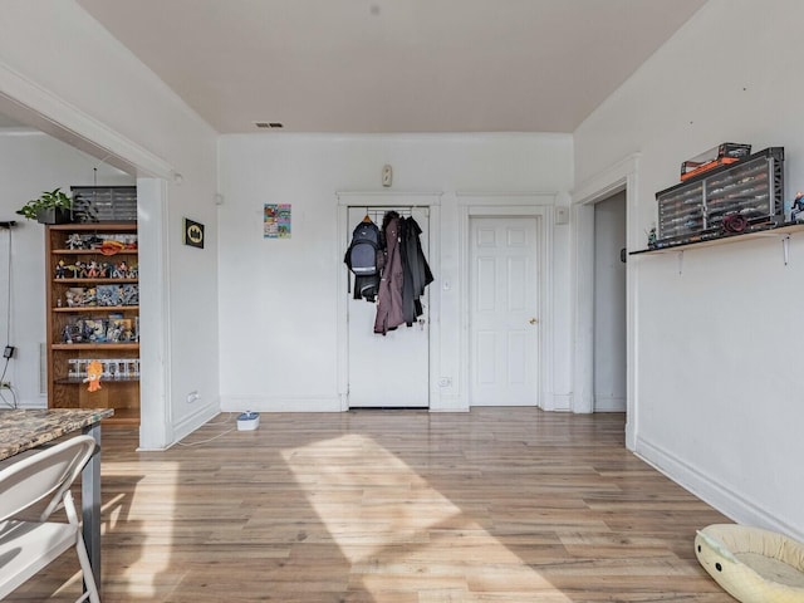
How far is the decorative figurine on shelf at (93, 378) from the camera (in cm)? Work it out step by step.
Edges: (94, 360), (94, 392)
Actual size: about 24.3 cm
Apparent size = 392 - 360 = 32 px
Focal length: about 400 px
Depth = focal length * actual size / apparent size = 400 * 24.3 / 32 = 303.8 cm
